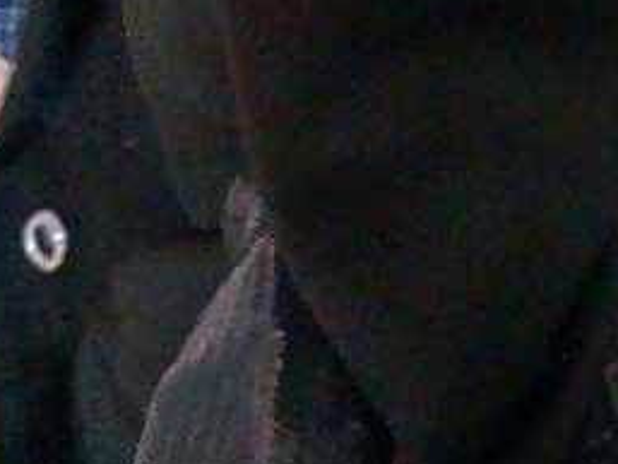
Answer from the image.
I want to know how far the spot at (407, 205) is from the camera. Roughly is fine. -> around 6 centimetres
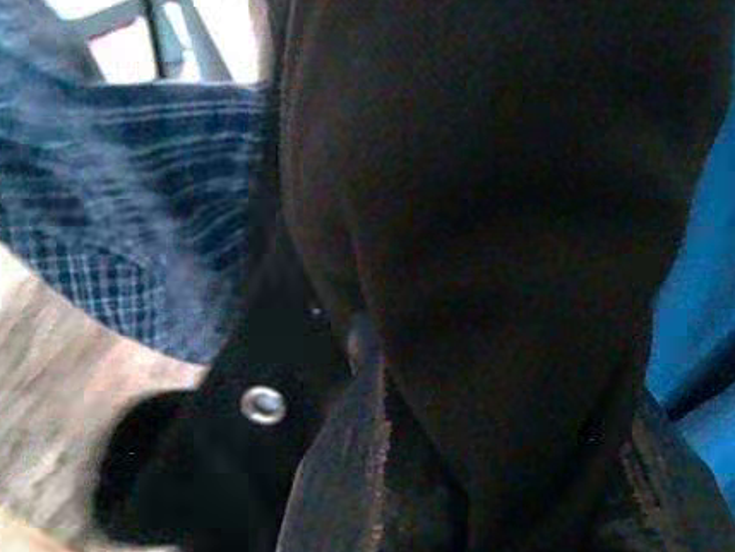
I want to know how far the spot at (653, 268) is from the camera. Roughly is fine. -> around 6 centimetres
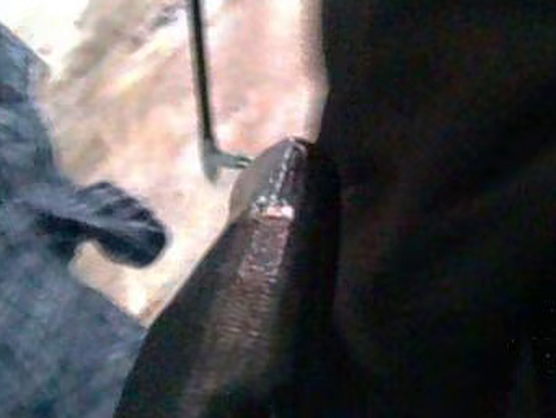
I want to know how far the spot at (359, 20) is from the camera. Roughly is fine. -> around 7 centimetres
